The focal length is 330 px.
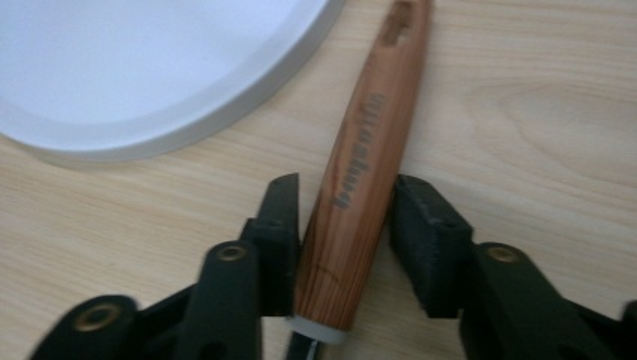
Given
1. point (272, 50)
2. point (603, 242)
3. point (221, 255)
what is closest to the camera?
point (221, 255)

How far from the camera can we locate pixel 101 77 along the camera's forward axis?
139 millimetres

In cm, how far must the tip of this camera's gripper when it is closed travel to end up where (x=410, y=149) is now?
3.0

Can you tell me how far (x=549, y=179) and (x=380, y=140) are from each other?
0.062 m

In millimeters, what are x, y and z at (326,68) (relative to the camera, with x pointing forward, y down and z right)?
(130, -44, 4)

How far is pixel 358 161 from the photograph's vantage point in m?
0.085

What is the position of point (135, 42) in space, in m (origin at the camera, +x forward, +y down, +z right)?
(0.139, -0.059, -0.078)

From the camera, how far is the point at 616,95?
0.350 feet

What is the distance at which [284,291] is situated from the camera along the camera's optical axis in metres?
0.072

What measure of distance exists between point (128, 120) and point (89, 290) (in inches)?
2.70

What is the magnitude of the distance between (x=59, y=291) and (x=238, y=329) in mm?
124

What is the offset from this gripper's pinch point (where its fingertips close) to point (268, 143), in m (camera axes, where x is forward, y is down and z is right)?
(0.015, -0.021, -0.028)

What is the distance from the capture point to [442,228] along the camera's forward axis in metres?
0.068

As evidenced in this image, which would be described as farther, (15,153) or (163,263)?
(15,153)

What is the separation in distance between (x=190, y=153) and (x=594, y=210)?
142mm

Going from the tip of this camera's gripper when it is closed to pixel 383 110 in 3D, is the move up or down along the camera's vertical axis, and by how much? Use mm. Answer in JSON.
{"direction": "up", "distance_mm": 25}

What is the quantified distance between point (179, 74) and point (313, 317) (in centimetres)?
10.7

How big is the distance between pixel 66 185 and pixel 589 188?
199 mm

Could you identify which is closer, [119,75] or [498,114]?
[498,114]

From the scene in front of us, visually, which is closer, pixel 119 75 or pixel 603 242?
pixel 603 242

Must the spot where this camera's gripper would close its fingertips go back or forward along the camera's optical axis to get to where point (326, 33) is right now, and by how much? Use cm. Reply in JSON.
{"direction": "forward", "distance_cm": 1.9}

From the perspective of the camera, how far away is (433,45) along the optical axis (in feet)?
0.405

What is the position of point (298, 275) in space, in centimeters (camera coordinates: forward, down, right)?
(8.2, 2.4, -0.5)

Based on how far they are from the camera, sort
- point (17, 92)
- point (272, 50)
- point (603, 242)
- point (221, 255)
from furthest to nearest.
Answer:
point (17, 92)
point (272, 50)
point (603, 242)
point (221, 255)

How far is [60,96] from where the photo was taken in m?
0.140

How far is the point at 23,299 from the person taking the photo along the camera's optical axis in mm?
132

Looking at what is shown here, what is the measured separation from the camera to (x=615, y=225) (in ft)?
0.321
